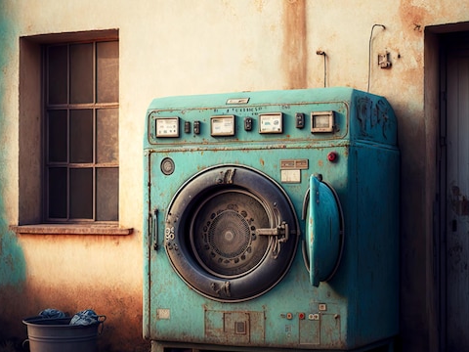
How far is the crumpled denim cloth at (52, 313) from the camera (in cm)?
622.3
